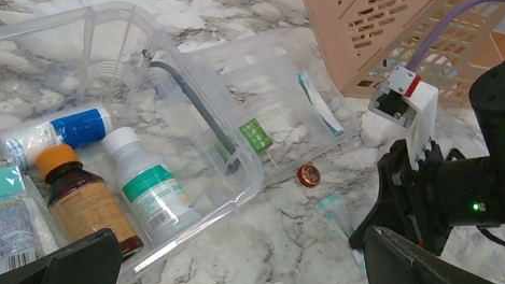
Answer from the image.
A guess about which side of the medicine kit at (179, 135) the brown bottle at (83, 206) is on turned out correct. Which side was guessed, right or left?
Left.
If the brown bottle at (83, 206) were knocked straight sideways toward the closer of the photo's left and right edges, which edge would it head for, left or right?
Left.
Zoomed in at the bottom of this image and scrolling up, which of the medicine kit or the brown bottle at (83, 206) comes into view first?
The brown bottle.
